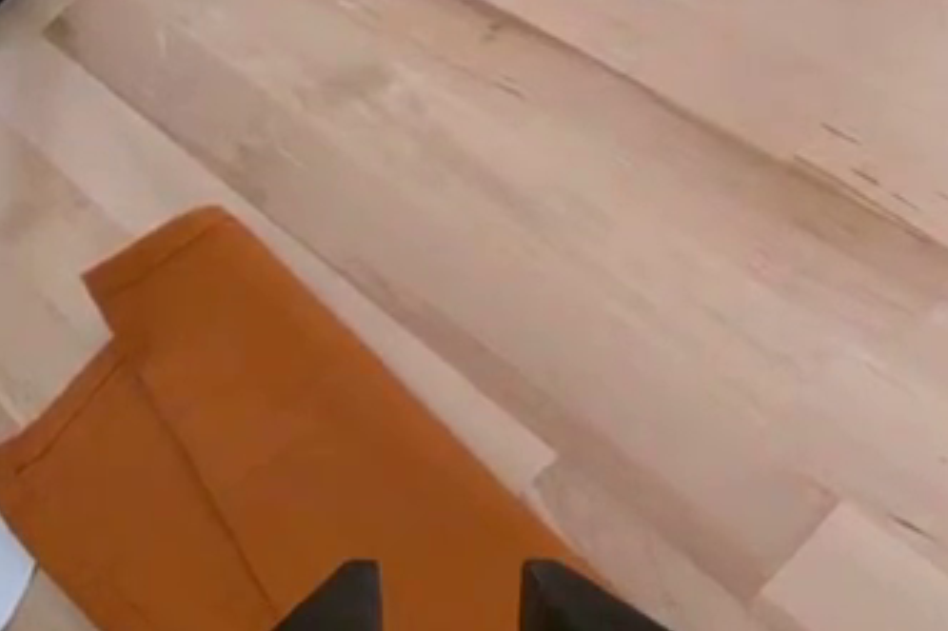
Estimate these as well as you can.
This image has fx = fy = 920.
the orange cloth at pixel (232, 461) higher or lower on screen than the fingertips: higher
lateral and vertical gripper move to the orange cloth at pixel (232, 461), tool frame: 67 millimeters left, then 78 millimeters down
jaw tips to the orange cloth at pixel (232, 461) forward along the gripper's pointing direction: 235 millimeters
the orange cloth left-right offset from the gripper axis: 67 millimeters left
